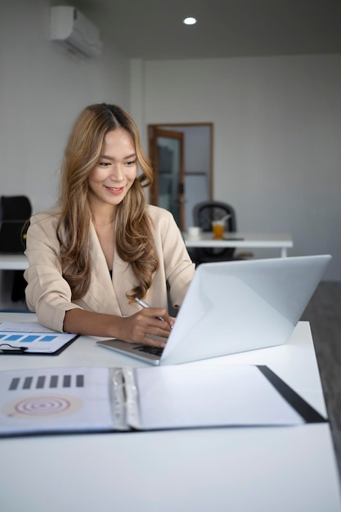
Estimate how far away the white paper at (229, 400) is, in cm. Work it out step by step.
Endpoints: (139, 420), (299, 415)
Actual size ≈ 22.0 cm
Apparent size = sqrt((299 - 139)^2 + (420 - 415)^2) = 160 px
Focal length ≈ 570 px
Depth = focal length * actual size / apparent size = 570 * 22.0 / 160 = 78.4 cm
